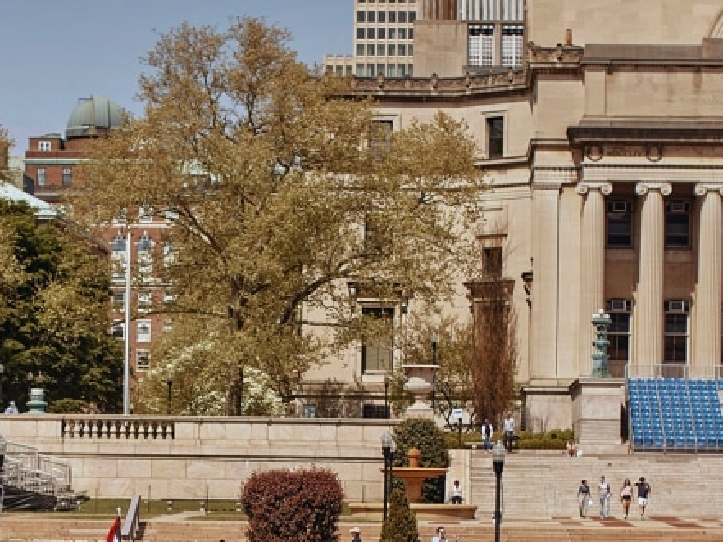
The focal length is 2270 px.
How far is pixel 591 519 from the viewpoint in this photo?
195 ft

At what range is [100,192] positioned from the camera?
220ft

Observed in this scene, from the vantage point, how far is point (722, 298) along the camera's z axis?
77.6m

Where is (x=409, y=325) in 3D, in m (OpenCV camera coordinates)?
(1.56, 1.78, 74.94)

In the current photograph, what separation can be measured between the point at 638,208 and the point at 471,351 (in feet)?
25.3

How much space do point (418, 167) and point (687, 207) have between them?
13156mm

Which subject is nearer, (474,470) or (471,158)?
(474,470)

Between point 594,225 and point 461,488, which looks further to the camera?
point 594,225

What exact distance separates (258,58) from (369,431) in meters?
12.0

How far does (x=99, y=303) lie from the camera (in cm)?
6814

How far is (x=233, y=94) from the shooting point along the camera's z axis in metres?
69.0

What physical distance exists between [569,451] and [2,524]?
1854cm

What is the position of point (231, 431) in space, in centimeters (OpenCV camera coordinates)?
(-368, 457, 6441)

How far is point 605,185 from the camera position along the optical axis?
7592 cm

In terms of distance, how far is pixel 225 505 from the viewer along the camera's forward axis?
6198 cm

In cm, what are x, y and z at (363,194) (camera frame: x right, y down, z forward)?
(5, -235, 6954)

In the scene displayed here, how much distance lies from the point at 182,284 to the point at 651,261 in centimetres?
1693

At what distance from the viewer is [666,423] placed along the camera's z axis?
67677 millimetres

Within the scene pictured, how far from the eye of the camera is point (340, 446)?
6480 cm

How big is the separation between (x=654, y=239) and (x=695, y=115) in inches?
177
